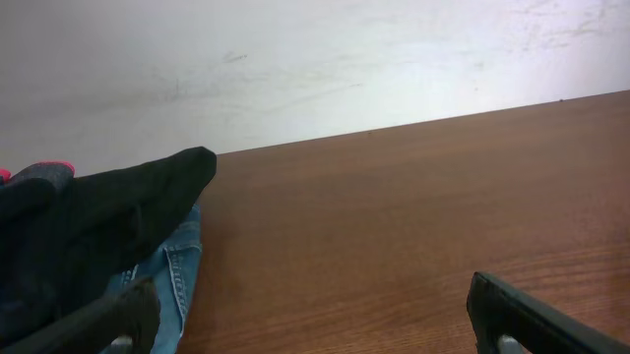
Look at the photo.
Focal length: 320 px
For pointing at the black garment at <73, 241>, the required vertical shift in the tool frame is down.
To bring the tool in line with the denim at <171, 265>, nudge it left.
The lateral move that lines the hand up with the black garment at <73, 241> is 7.4in left.
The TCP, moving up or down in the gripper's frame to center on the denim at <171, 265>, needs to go 5.8in down.
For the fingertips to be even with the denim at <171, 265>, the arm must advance 6.9in.
